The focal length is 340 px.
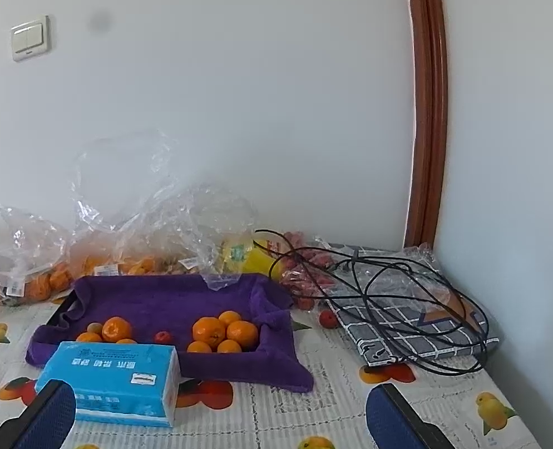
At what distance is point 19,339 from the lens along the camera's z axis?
1.376 ft

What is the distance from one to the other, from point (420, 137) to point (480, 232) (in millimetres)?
239

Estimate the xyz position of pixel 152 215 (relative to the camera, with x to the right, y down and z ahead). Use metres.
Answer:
(-0.199, -0.019, 0.533)

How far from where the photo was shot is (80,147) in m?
0.599

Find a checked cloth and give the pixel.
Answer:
(421, 333)

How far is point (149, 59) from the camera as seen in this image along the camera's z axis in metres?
0.573

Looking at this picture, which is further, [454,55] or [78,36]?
[454,55]

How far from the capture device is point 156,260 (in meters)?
0.595

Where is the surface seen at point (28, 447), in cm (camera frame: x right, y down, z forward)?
(-6.3, 5.6, 5.7)

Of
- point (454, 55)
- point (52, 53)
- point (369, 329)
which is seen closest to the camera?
point (369, 329)

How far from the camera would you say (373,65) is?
64.9cm

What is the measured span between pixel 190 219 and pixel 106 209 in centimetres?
11.7

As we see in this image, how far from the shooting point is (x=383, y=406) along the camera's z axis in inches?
3.80

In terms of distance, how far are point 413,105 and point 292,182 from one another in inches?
12.91

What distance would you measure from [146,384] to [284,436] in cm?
15.8

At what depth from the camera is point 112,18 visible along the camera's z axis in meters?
0.524

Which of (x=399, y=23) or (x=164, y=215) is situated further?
(x=399, y=23)

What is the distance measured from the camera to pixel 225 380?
387 mm
